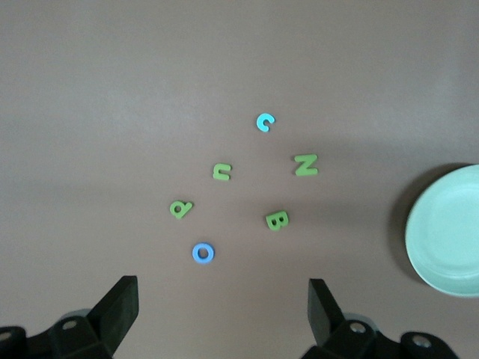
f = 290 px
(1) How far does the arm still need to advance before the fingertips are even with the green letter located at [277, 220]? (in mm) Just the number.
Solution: 268
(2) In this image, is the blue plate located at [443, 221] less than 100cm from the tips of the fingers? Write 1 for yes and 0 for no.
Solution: 1
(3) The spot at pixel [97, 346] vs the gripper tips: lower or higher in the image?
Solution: lower
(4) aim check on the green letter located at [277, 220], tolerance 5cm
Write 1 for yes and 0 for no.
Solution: 0
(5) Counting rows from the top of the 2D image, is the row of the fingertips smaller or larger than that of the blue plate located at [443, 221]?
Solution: larger
